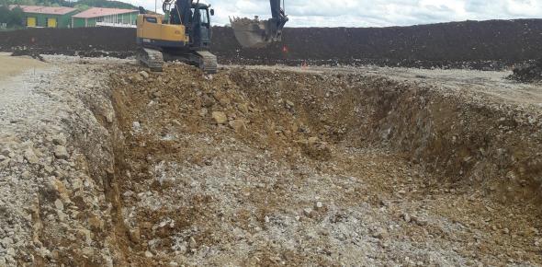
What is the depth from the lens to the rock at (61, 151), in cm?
636.3
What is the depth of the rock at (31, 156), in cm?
578.1
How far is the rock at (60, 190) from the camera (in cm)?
571.7
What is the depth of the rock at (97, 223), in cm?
591.0
